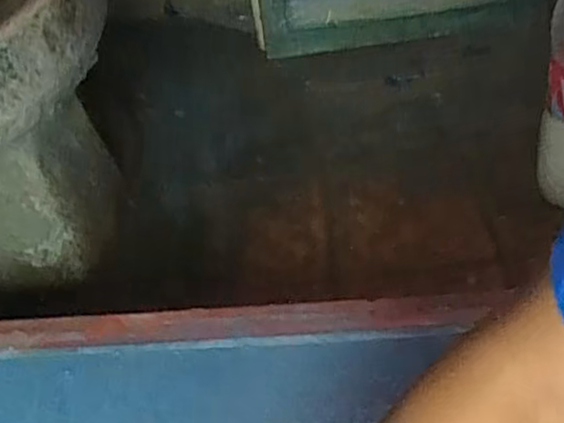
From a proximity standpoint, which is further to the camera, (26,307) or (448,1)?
(448,1)

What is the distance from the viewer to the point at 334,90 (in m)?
1.079

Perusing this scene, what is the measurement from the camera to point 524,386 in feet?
1.112

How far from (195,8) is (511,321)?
104.5cm

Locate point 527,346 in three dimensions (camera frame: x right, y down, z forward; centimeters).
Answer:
(12.3, 6.8, 33.5)

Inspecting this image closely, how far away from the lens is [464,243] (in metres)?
0.797

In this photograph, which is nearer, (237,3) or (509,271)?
(509,271)

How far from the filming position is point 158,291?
86.0 cm

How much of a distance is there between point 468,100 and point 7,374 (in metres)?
0.787

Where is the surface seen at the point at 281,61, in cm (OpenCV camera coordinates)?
(0.0, -25.4, 114.9)

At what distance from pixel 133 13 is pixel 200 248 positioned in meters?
0.419

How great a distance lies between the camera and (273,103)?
1.101 meters

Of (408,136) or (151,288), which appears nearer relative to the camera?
(151,288)

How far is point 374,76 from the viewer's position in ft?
3.491

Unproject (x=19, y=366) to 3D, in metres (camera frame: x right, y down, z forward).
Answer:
(-0.243, 0.144, 0.645)

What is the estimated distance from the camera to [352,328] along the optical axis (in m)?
0.621

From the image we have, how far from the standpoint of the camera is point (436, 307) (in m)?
0.619

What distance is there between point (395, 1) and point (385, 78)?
0.438 feet

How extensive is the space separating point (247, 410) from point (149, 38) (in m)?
0.665

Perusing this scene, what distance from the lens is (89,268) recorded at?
2.694 ft

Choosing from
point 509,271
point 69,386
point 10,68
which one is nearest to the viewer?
point 10,68

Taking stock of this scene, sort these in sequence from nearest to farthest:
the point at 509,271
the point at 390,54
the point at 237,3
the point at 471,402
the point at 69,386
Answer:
the point at 471,402 → the point at 69,386 → the point at 509,271 → the point at 390,54 → the point at 237,3

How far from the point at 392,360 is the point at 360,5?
688mm
